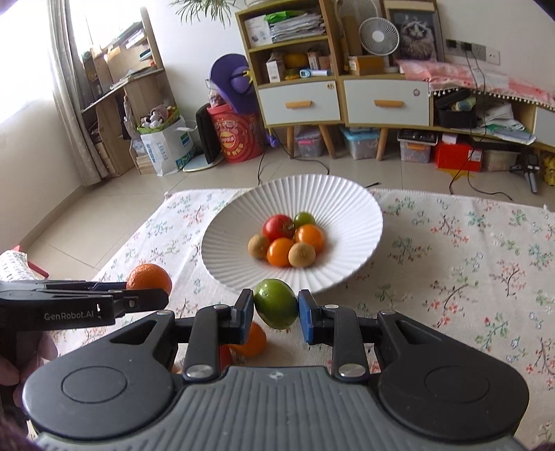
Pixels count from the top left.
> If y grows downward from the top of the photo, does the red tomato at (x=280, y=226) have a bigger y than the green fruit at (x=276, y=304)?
No
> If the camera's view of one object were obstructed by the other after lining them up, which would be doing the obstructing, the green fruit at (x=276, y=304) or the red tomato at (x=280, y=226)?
The green fruit
